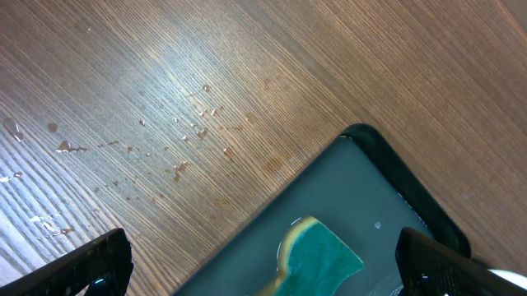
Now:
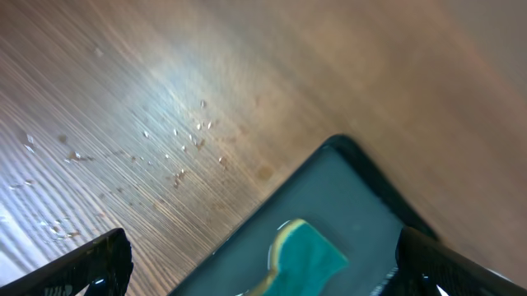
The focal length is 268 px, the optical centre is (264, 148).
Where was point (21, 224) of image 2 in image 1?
[12, 220]
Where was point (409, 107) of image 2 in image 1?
[438, 91]
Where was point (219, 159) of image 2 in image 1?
[223, 149]
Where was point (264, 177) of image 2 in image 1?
[273, 169]
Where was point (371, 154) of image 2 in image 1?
[393, 144]
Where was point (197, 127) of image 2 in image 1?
[199, 114]
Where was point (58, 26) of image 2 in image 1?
[43, 0]
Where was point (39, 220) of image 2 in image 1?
[30, 215]
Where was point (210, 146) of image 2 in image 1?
[213, 136]
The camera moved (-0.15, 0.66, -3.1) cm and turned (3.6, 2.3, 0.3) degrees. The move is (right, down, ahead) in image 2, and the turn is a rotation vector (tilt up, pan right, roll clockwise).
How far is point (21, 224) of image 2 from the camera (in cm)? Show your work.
Match in image 1: (12, 220)
Lens distortion: small
Without the rotation = (12, 220) rotated by (-3.6, -2.3, -0.3) degrees = (-14, 243)
Disparity in x = -14 − 21 = -35 px
Pixels from centre = -14 − 264 = -278 px
Depth = (focal length × move right − pixels from centre × move ahead) ÷ disparity = (268 × (-0.15) − (-278) × (-3.1)) ÷ (-35) = (-40.2 − 861.8) ÷ (-35) = -902 ÷ (-35) = 25.8 cm
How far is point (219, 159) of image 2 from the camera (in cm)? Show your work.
Match in image 1: (223, 149)
Lens distortion: small
Without the rotation = (223, 149) rotated by (-3.6, -2.3, -0.3) degrees = (212, 166)
Disparity in x = 212 − 219 = -7 px, too small to triangulate
Depth ≈ 29.9 cm
